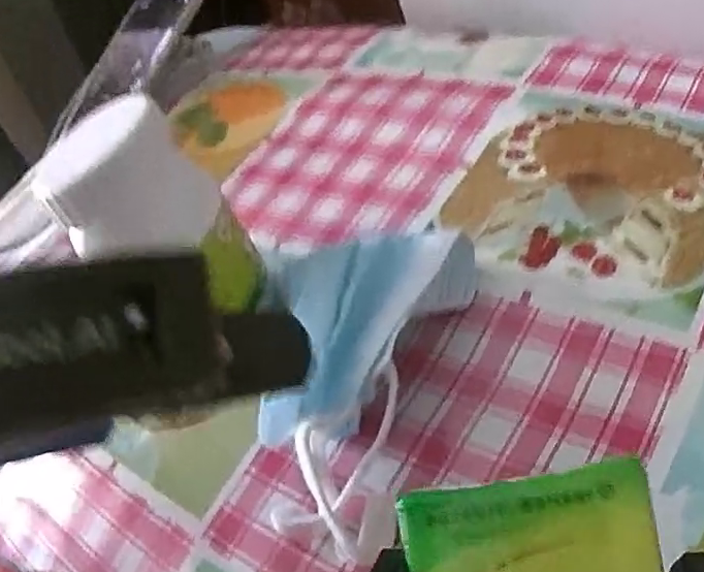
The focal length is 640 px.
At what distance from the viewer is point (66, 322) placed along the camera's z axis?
8.1cm

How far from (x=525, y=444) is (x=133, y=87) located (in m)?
0.37

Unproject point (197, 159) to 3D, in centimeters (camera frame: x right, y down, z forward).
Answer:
(-9.5, -7.6, 36.9)

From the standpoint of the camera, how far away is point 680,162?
229mm

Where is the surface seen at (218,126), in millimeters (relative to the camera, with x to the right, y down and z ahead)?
(-87, -100, 385)

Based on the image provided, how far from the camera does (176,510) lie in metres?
0.21

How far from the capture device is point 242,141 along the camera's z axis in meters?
0.36

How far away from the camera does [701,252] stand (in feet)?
0.65

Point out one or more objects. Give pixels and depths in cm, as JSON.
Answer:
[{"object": "white board", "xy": [703, 25], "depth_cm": 29.7}]

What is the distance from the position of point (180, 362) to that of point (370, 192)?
0.21m

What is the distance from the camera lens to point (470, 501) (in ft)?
0.35

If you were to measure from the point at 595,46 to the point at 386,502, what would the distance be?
25.6 cm

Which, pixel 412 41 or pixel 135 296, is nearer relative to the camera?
pixel 135 296

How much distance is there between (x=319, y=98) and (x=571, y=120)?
151 mm

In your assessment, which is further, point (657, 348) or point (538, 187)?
point (538, 187)

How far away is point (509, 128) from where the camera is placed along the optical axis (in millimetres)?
278

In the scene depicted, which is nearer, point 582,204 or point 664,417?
point 664,417

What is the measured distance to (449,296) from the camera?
0.688 ft
